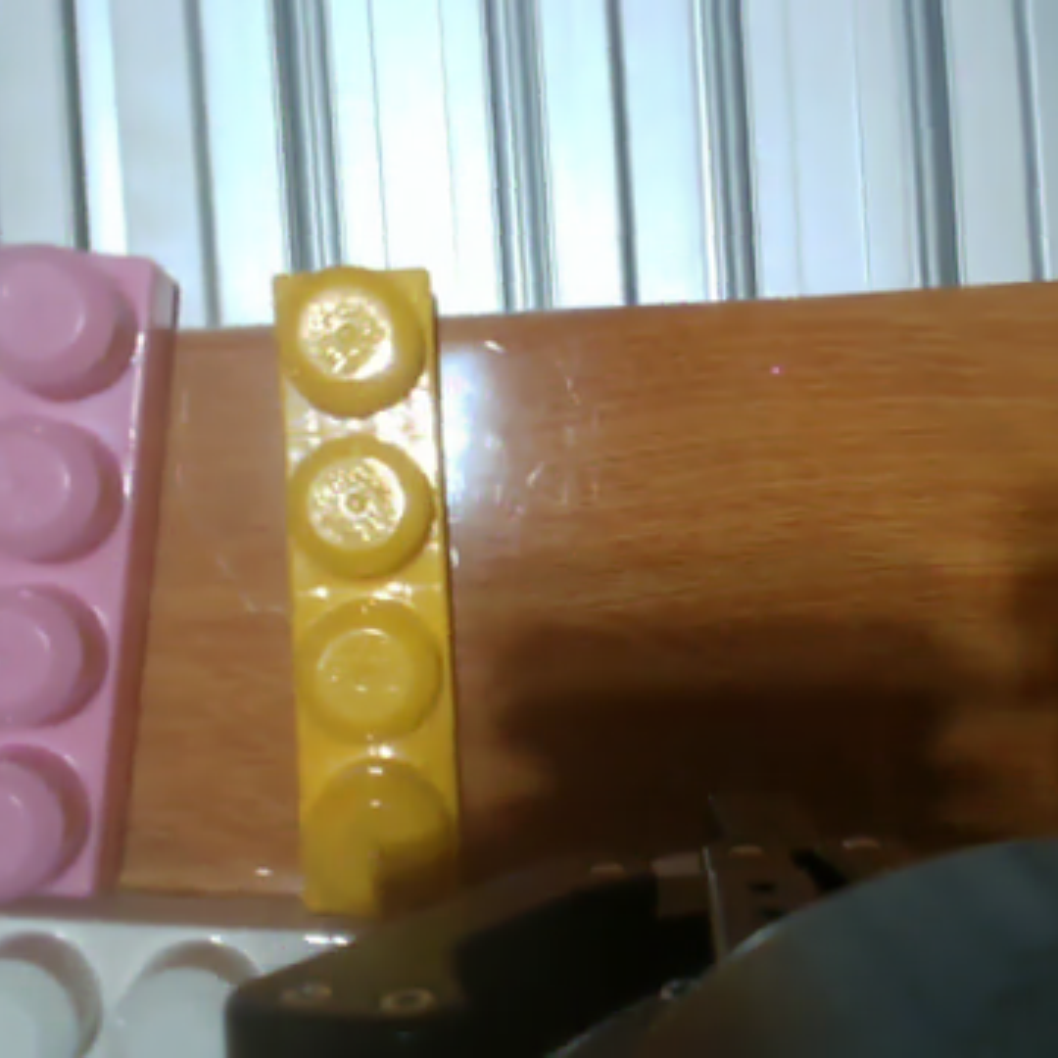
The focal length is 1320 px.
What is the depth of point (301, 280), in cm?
25.0
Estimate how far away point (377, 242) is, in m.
0.29
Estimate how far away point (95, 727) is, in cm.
25.7
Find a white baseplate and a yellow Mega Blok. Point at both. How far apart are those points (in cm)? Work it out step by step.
White baseplate: at (157, 1009), depth ≈ 24.4 cm
Yellow Mega Blok: at (360, 383), depth ≈ 24.8 cm
Offset across the image ≈ 12.0 cm
Depth offset = 24.8 - 24.4 = 0.4 cm
Straight-line distance = sqrt(offset across the image^2 + depth offset^2) = sqrt(12.0^2 + 0.4^2) = 12.0 cm
